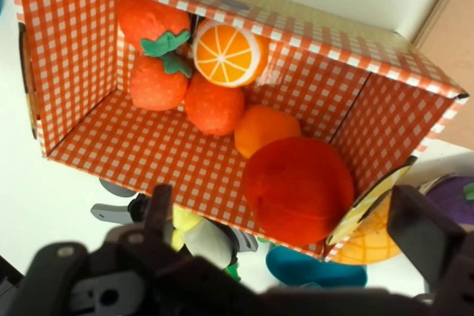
(1) I'm curious, is the round red-orange plush toy at <298, 189> wider than 0.04 m? Return JSON.
Solution: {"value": true}
(2) With respect to the picture, does the box at <68, 53> head down or up to reach the round red-orange plush toy at <298, 189>? Return JSON.
Solution: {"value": "down"}
(3) In the picture, would the round red-orange plush toy at <298, 189> be moved right or left to get to the box at <68, 53>? Return JSON.
Solution: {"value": "left"}
(4) To get the box at <68, 53> over to the orange slice toy at <227, 53>, would it have to go right or left in the image? Return JSON.
Solution: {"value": "right"}
(5) Which way along the image's horizontal axis does the box at <68, 53> need to go to meet the small orange toy at <268, 127>? Reply with left or right. Return JSON.
Solution: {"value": "right"}
